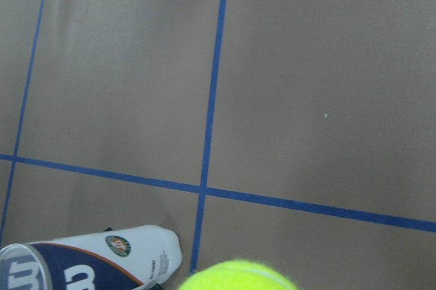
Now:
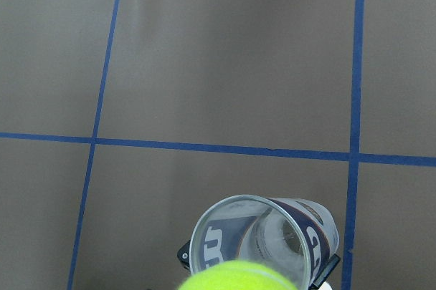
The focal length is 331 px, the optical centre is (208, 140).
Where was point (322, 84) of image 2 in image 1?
[185, 123]
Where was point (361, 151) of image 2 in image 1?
[208, 185]
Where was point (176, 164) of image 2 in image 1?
[75, 185]
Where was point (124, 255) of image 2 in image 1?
hidden
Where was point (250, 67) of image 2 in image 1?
[134, 103]
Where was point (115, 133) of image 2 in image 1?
[31, 154]
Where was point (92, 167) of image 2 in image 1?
[12, 183]
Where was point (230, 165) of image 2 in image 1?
[114, 190]
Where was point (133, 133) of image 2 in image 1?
[44, 155]
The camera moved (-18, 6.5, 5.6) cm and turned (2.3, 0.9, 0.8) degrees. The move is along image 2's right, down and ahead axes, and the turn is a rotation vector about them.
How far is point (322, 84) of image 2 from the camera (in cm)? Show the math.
In image 1: (185, 123)
Lens distortion: small
With the camera's turn undone = (185, 123) rotated by (-2.3, -0.9, -0.8) degrees = (180, 137)
Shift in x = 180 - 322 = -142 px
Pixels from centre = 180 - 208 = -28 px
Depth = (focal length * move right - pixels from centre * move ahead) / shift = (331 * (-18) - (-28) * 5.6) / (-142) = (-5958 - (-156.8)) / (-142) = -5801.2 / (-142) = 40.9 cm
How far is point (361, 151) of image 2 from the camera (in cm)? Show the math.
In image 1: (208, 185)
Lens distortion: small
With the camera's turn undone = (208, 185) rotated by (-2.3, -0.9, -0.8) degrees = (204, 199)
Shift in x = 204 - 361 = -157 px
Pixels from centre = 204 - 208 = -4 px
Depth = (focal length * move right - pixels from centre * move ahead) / shift = (331 * (-18) - (-4) * 5.6) / (-157) = (-5958 - (-22.4)) / (-157) = -5935.6 / (-157) = 37.8 cm
